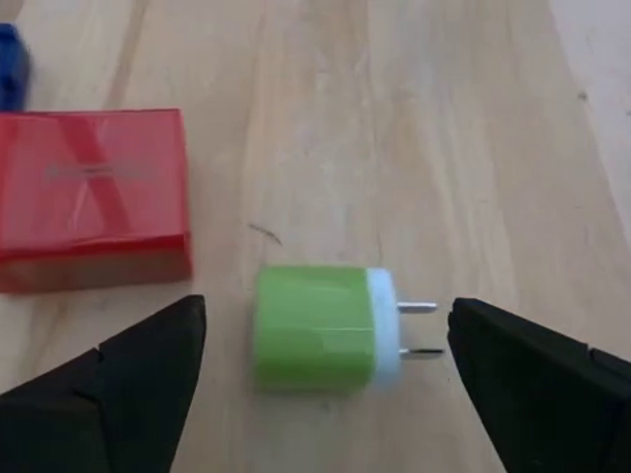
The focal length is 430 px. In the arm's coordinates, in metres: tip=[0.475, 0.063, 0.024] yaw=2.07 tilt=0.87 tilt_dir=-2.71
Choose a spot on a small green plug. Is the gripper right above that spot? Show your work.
Small green plug: pixel (320, 326)
Going straight down, the gripper lands at: (325, 312)
Offset right in the image ≈ -0.002 m
Offset up in the image ≈ -0.005 m
Image right, in the arm's axes = (cos(yaw), sin(yaw)) = (cos(2.07), sin(2.07)) = (-0.479, 0.878)
Image up, in the arm's axes = (-sin(yaw), cos(yaw)) = (-0.878, -0.479)
Move = offset right × image right + offset up × image up = -0.002 × (-0.479, 0.878) + (-0.005) × (-0.878, -0.479) = (0.005, 0.001) m
Goal = tip + move = (0.475, 0.063) + (0.005, 0.001) = (0.480, 0.064) m
Length of the move = √(0.005² + 0.001²) = 0.005 m
Lined up (within 0.02 m)? 0.005 < 0.02, so yes
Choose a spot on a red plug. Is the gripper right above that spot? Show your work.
Red plug: pixel (71, 197)
Going straight down, the gripper lands at: (325, 312)
Offset right in the image ≈ -0.064 m
Offset up in the image ≈ 0.024 m
Image right, in the arm's axes = (cos(yaw), sin(yaw)) = (cos(2.07), sin(2.07)) = (-0.479, 0.878)
Image up, in the arm's axes = (-sin(yaw), cos(yaw)) = (-0.878, -0.479)
Move = offset right × image right + offset up × image up = -0.064 × (-0.479, 0.878) + 0.024 × (-0.878, -0.479) = (0.010, -0.068) m
Goal = tip + move = (0.475, 0.063) + (0.010, -0.068) = (0.485, -0.005) m
Length of the move = √(0.010² + (-0.068)²) = 0.069 m
Lined up (within 0.02 m)? 0.069 ≥ 0.02, so no
